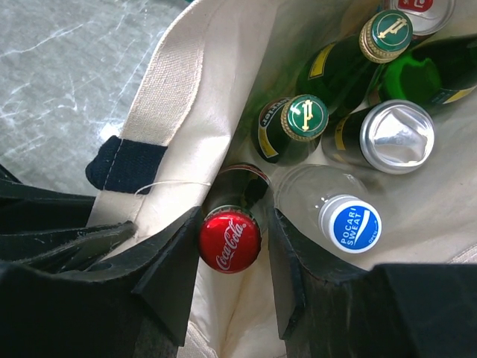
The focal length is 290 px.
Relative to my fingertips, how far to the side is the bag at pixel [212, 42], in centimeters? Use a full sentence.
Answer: I need to move sideways to line up with the bag at pixel [212, 42], and the move is 1.1 cm to the left.
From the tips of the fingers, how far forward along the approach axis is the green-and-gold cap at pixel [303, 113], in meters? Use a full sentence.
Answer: The green-and-gold cap at pixel [303, 113] lies ahead of the gripper tips, along the gripper axis, by 0.061 m.
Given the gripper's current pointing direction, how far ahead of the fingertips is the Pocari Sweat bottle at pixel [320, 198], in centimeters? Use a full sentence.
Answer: In the gripper's forward direction, the gap from the tips to the Pocari Sweat bottle at pixel [320, 198] measures 3.1 cm.
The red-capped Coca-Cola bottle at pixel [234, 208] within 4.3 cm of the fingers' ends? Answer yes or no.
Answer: yes
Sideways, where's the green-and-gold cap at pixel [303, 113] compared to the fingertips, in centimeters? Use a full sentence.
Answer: With respect to the gripper tips, the lateral displacement of the green-and-gold cap at pixel [303, 113] is 4.1 cm to the right.
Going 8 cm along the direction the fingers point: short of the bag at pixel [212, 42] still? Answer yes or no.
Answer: no
